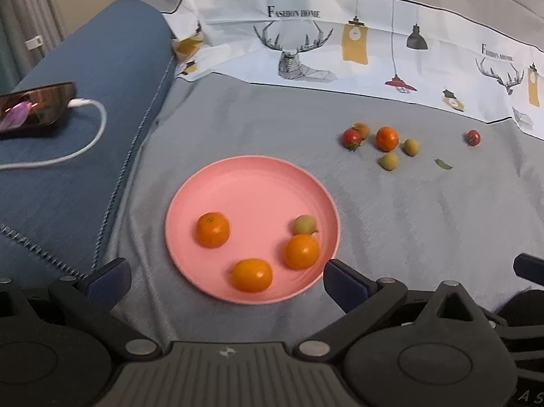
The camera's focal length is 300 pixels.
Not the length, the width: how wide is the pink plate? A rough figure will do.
It measures about 201 mm.
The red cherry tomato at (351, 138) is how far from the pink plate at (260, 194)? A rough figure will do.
Roughly 183 mm in a straight line.
